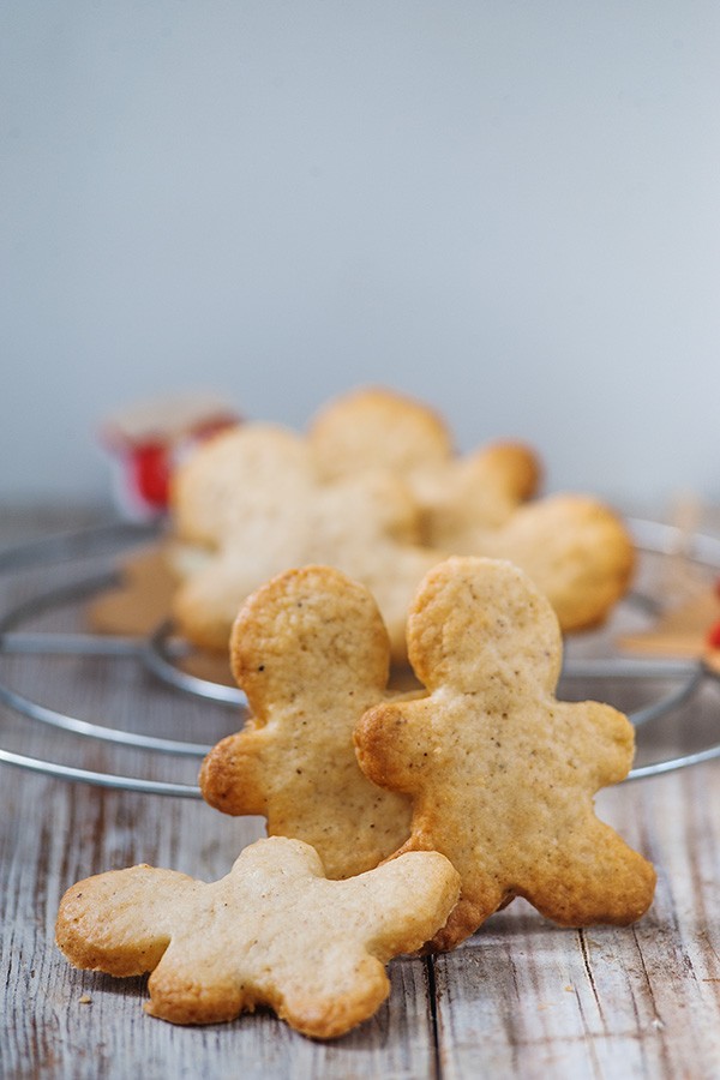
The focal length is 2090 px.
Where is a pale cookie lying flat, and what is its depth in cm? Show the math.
Position in the image: (258, 935)
Edge pixels: (57, 939), (442, 924)
Apparent span = √((442 - 57)² + (939 - 924)²) = 385 px
Physical span ≈ 6.8 cm
Depth = focal length · physical span / apparent span = 2090 · 6.8 / 385 = 36.9 cm
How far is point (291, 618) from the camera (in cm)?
39.7
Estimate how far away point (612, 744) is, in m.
0.40
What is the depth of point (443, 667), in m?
0.39
